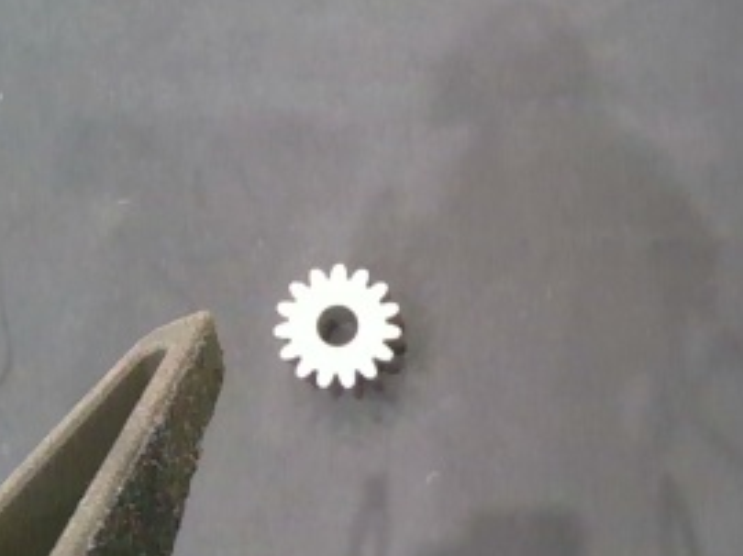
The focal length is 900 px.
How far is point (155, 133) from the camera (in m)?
0.336
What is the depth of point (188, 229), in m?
0.331
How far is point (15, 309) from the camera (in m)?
0.327
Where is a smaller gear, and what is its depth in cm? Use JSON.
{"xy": [339, 328], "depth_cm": 31.6}
